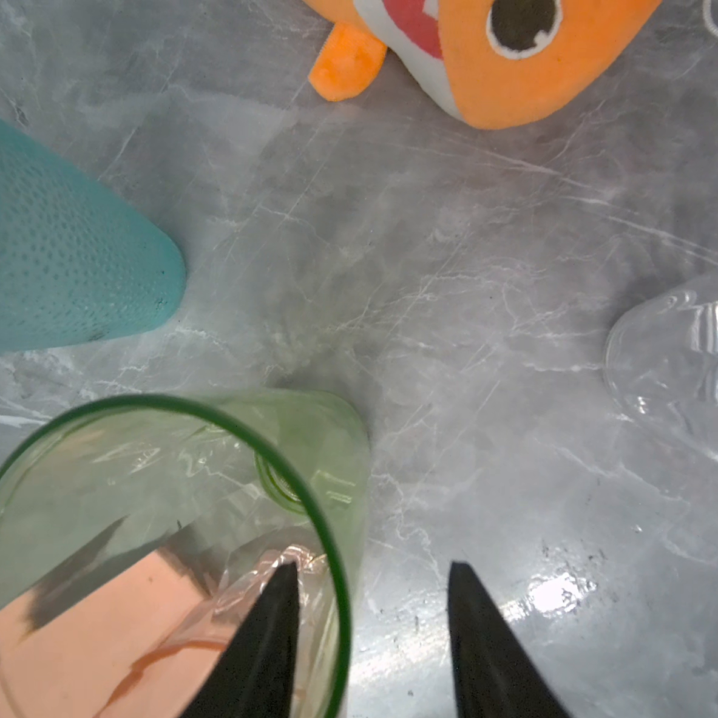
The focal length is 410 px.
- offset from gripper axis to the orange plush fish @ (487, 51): Right 0.044 m and up 0.114 m.
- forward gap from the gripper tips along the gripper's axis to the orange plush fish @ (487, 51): 0.120 m.
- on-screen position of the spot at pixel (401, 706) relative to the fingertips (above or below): Below.
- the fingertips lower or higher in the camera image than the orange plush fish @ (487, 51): Lower.
